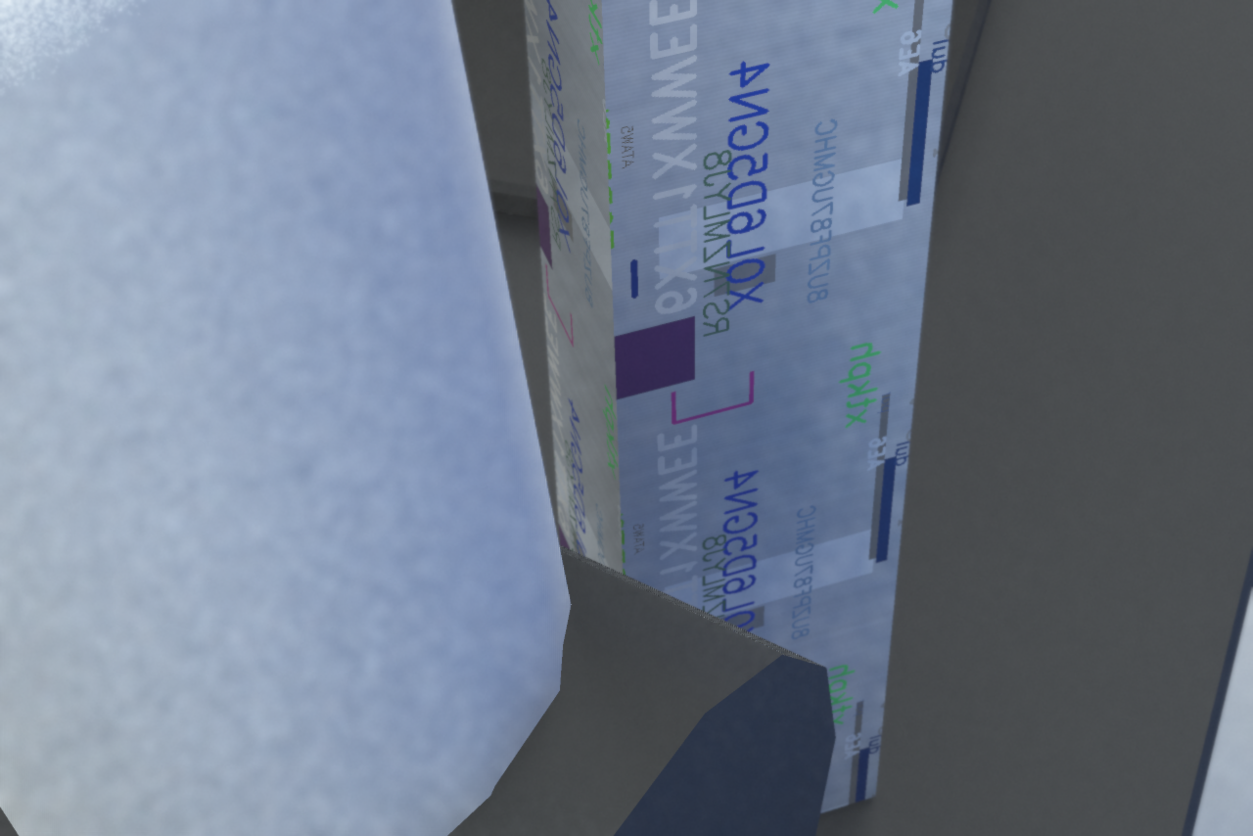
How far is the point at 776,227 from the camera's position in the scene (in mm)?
304

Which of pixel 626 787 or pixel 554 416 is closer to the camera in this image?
pixel 626 787

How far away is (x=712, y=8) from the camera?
275mm

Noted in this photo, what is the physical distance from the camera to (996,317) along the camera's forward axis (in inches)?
19.86

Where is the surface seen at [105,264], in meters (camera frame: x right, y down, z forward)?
(-0.037, -0.011, 0.156)

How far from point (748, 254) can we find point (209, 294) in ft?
0.495

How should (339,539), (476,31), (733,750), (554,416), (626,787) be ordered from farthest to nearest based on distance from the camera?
(476,31) > (554,416) > (733,750) > (626,787) > (339,539)

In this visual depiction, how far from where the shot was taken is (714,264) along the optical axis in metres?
0.305

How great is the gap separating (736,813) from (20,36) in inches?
6.06

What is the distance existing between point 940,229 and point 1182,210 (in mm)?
58

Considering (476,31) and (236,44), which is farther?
(476,31)

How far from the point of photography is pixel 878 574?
36.6 centimetres

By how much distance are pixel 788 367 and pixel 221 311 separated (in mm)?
168

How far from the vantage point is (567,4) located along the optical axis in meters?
0.285

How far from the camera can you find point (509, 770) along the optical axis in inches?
9.29

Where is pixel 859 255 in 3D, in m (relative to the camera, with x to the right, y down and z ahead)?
(0.033, -0.023, 0.313)

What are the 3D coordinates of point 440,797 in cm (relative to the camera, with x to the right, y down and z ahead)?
(-1.9, 3.9, 22.8)

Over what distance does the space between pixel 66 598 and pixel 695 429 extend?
0.506 ft

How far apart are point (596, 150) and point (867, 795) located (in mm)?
167

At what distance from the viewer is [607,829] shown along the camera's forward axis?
23.0 centimetres

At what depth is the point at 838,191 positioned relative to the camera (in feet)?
0.995

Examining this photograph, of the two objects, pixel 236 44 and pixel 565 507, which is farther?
pixel 565 507

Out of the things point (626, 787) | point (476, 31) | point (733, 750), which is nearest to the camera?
point (626, 787)
